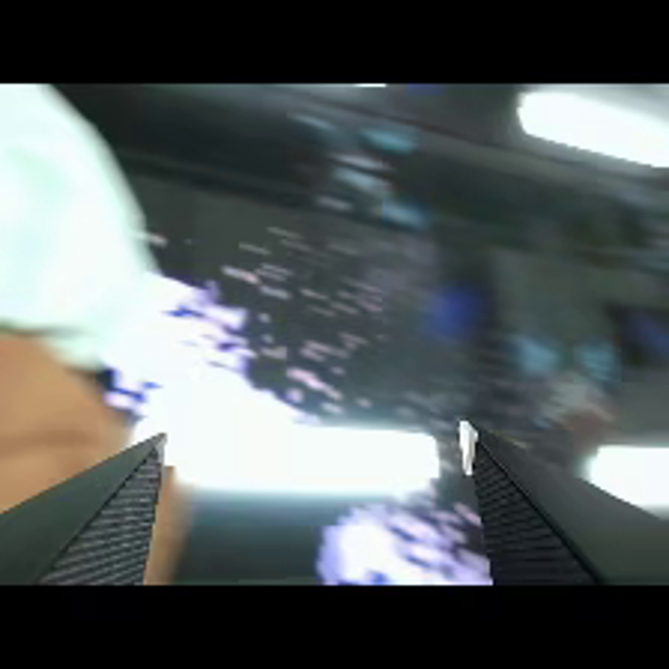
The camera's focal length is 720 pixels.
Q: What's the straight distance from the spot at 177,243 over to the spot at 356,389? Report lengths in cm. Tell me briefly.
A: The straight-line distance between the spot at 177,243 and the spot at 356,389 is 15.2cm.
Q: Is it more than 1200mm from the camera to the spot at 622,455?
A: no
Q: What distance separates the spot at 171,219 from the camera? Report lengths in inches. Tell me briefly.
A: The spot at 171,219 lies at roughly 18.4in from the camera.
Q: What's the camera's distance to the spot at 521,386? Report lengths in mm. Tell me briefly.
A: Seen from the camera, the spot at 521,386 lies at a depth of 538mm.
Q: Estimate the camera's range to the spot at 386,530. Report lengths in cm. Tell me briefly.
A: In camera coordinates, the spot at 386,530 has a depth of 45.4cm.
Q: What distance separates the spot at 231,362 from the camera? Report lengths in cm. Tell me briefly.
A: The spot at 231,362 has a depth from the camera of 44.9cm.
